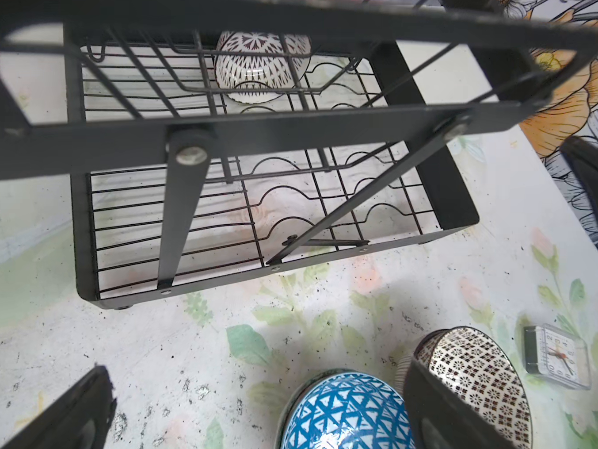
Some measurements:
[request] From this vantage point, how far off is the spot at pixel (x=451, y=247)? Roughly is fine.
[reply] 45 centimetres
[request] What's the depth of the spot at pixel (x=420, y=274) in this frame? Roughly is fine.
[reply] 41 centimetres
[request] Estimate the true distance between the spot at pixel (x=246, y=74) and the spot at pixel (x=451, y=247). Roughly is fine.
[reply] 35 centimetres
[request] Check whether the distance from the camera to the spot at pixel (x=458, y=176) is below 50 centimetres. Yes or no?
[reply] Yes
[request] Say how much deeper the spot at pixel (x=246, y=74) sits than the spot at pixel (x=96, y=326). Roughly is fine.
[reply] 13 centimetres
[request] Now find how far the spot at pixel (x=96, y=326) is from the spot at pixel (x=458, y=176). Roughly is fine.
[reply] 42 centimetres
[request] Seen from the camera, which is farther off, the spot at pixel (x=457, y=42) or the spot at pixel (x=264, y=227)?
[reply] The spot at pixel (x=264, y=227)
